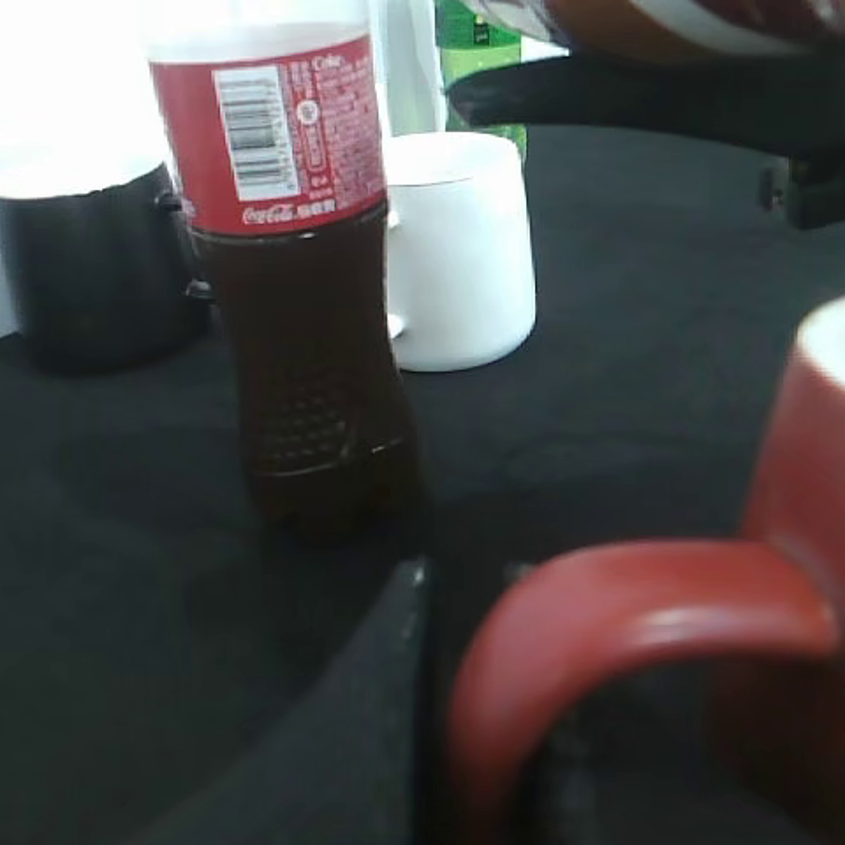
Q1. Using depth, how far is the white mug @ 455,247 from the black mug @ 85,256 (mm)? Digits only.
A1. 165

Q2. Before the grasp: does the black mug @ 85,256 fit within a 200 mm grip aperture? True or false?
A2. true

Q3. Ranking the cola bottle and the black mug @ 85,256 by distance from the camera, which comes out farther?
A3. black mug

Q4. How far is the white mug @ 455,247 from where the picture was taken (mm)? Digits only.
A4. 351

